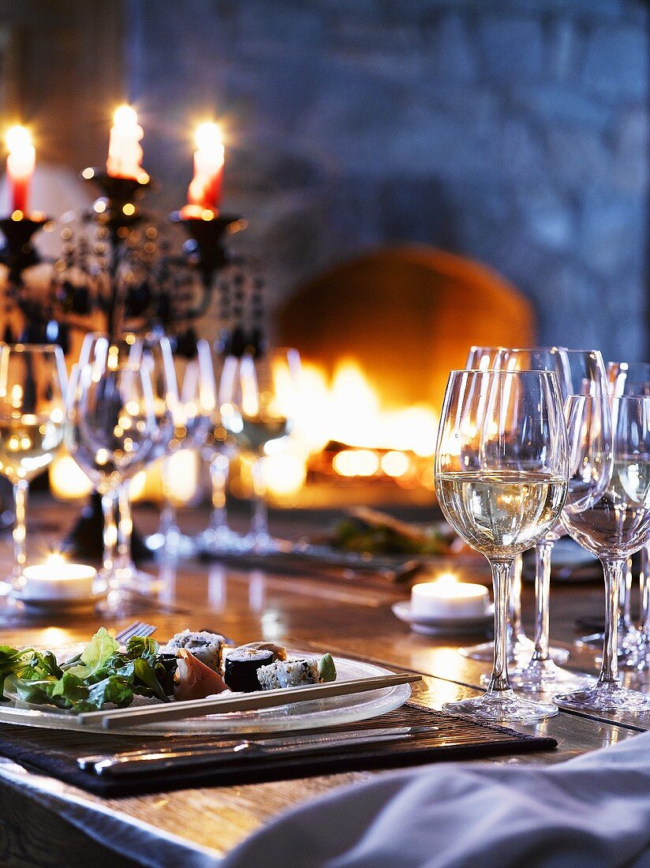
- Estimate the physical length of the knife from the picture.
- ~0.21 m
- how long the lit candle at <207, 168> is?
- ~0.09 m
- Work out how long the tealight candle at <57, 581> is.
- ~0.06 m
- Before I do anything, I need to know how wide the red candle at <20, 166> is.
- ~0.03 m
